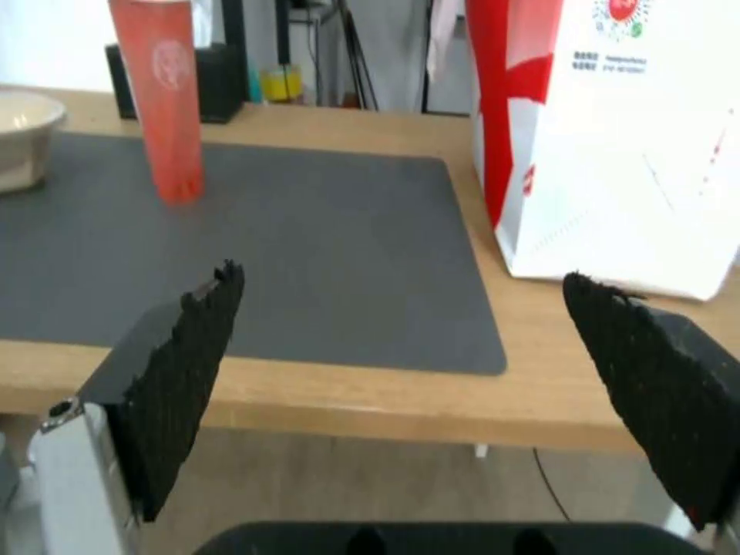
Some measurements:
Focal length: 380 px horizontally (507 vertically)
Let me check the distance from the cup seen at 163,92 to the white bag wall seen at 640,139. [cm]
46.3

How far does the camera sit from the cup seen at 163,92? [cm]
40.1

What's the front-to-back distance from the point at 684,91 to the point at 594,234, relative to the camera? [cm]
5.7

